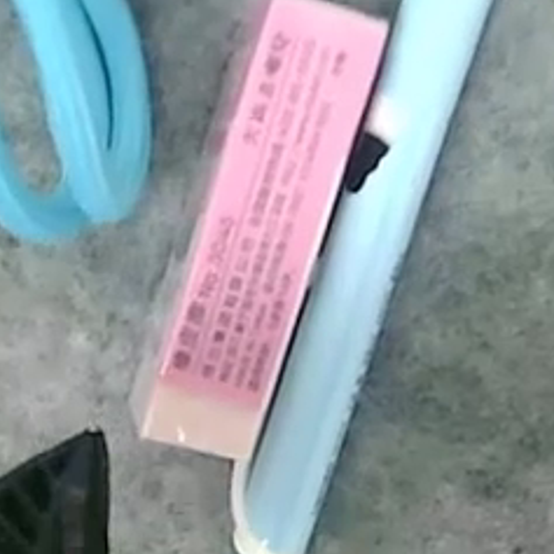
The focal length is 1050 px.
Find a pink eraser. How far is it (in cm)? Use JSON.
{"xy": [295, 104], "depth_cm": 13.2}
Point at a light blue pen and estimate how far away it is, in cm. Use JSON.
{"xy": [279, 492], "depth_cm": 14.6}
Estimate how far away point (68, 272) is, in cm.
14.7
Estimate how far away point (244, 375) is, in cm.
13.7
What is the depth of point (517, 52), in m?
0.147
